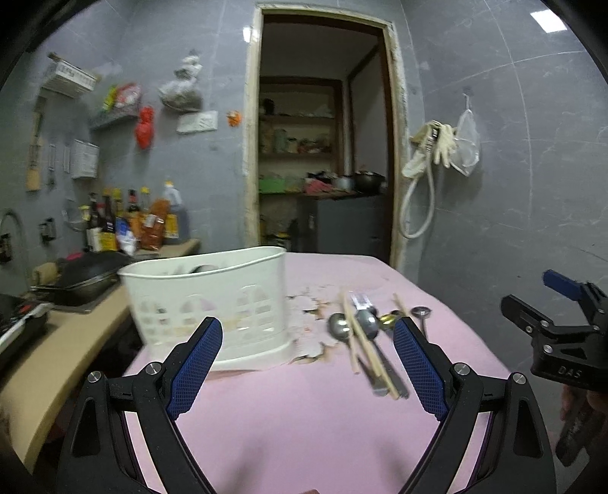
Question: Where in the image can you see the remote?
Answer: not in frame

Question: Give a pixel on a steel spoon, and its distance along the optical axis in centimeters.
Answer: x=339, y=327, 31.4 centimetres

Question: Find a pink-covered counter. Give the pixel, then the depth in centimeters.
Answer: x=304, y=418, 17.7 centimetres

Question: Give the range difference of pixel x=284, y=146 relative to pixel x=213, y=212.
Answer: 114.3 centimetres

Question: Point to the white plastic utensil caddy, then give the depth in centimeters.
Answer: x=207, y=300, 20.8 centimetres

